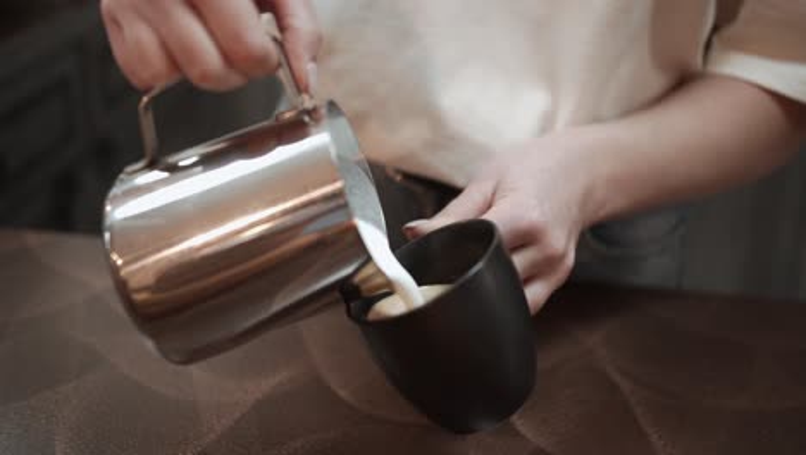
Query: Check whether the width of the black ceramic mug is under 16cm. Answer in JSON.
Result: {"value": true}
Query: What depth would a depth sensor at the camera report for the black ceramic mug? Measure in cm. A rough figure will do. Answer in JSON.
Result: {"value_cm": 54}
